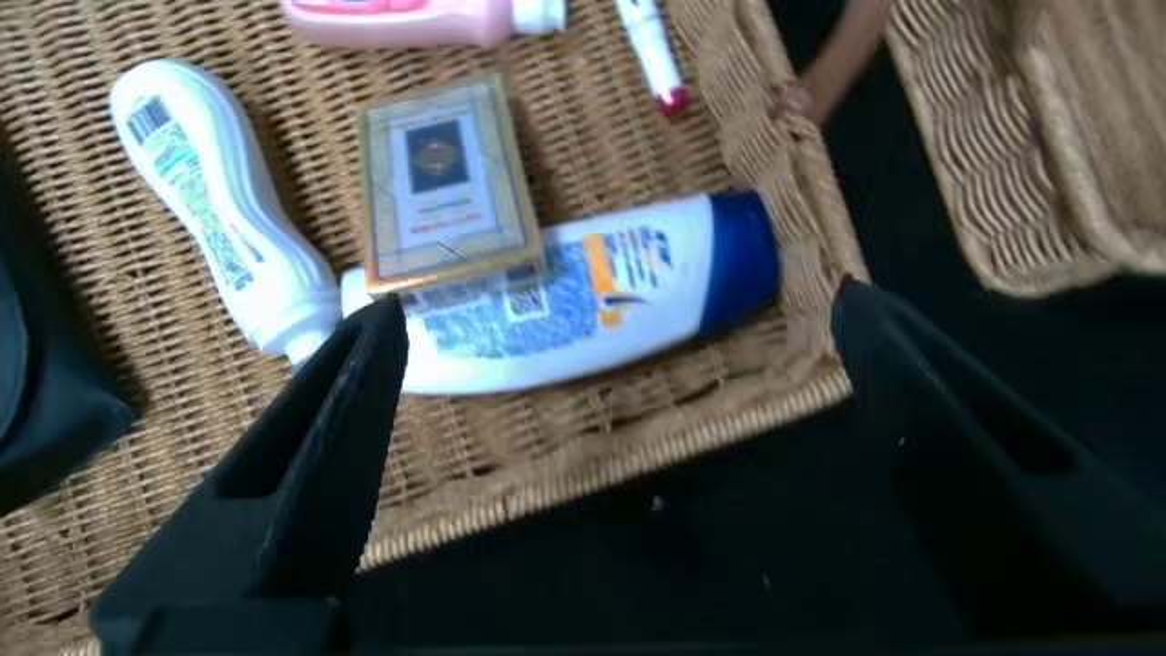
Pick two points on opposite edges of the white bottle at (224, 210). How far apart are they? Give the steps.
Real span ≈ 3.8 cm
Opposite edges: (190, 233), (272, 180)
Apparent span = √((272 - 190)² + (233 - 180)²) = 98 px
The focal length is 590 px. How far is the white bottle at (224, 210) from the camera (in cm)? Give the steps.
Depth = focal length × real span / apparent span = 590 × 3.8 / 98 = 22.9 cm
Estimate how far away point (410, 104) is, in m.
0.23
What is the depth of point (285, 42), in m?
0.27
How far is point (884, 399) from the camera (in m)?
0.10
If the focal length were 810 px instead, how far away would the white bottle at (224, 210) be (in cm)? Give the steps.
Depth = focal length × real span / apparent span = 810 × 3.8 / 98 = 31.4 cm
